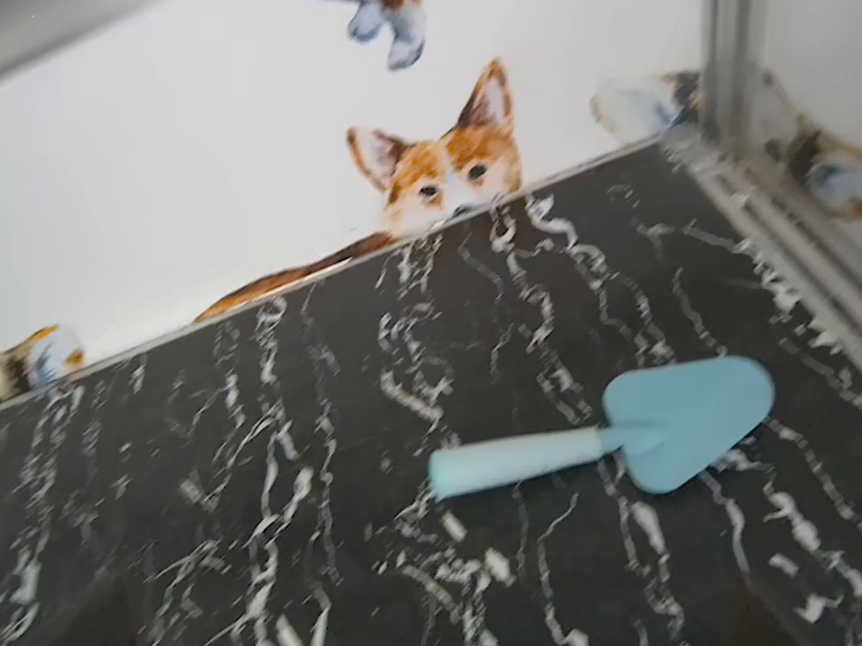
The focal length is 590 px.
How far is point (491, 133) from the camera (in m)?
0.519
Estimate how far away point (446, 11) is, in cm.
45.1
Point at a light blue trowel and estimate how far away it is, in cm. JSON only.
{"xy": [679, 411], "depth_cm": 34.7}
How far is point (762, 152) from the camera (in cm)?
51.2
